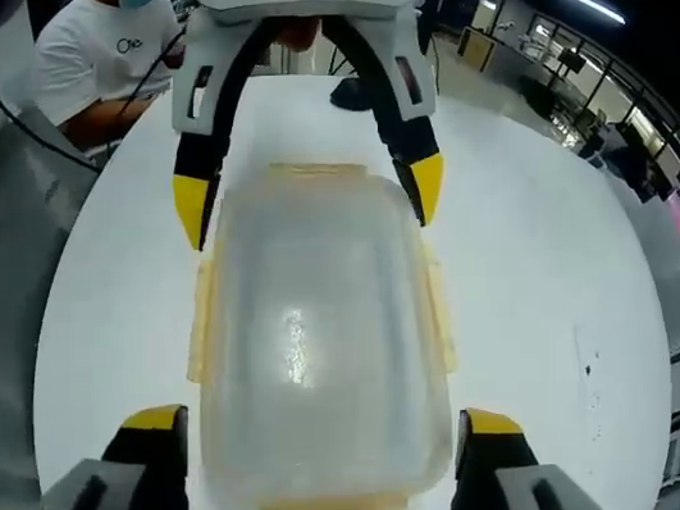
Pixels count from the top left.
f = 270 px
Question: What distance separates the surface at (489, 345) from the camera?
Answer: 19.5cm

Question: What's the camera's distance to the surface at (347, 272)?
Answer: 16.4cm

Question: How far into the scene is the surface at (287, 201), counting from the camera?
Answer: 17.3cm

Question: Which of the surface at (366, 51) or the surface at (493, 349) is the shorter distance from the camera?
Answer: The surface at (366, 51)

Question: Which of the surface at (270, 105) and the surface at (194, 295) is the camera farther from?
Answer: The surface at (270, 105)

